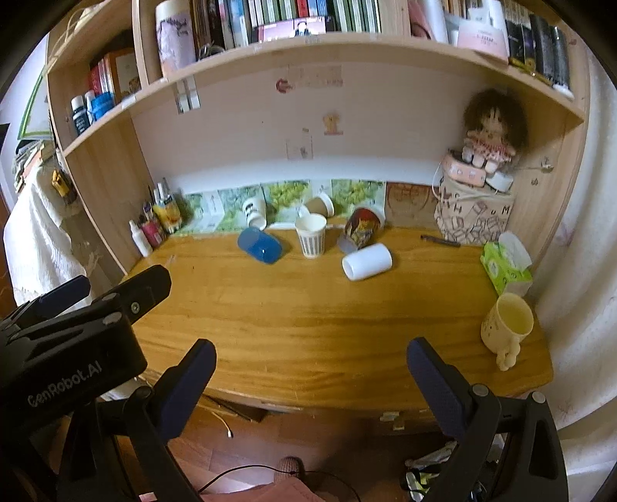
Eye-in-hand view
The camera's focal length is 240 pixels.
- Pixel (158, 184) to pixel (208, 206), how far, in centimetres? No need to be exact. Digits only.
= 19
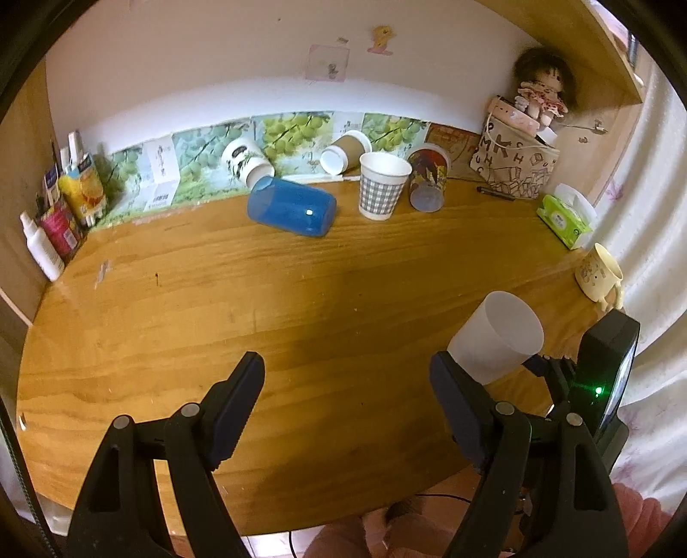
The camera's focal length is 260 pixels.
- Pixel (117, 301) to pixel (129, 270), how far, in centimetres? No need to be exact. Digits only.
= 5
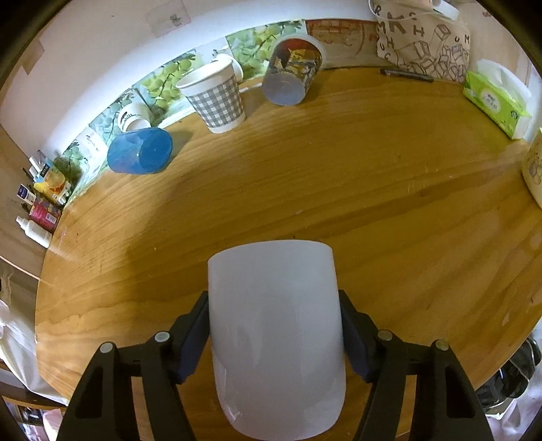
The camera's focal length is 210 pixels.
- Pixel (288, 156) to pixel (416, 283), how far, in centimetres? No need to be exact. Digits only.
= 15
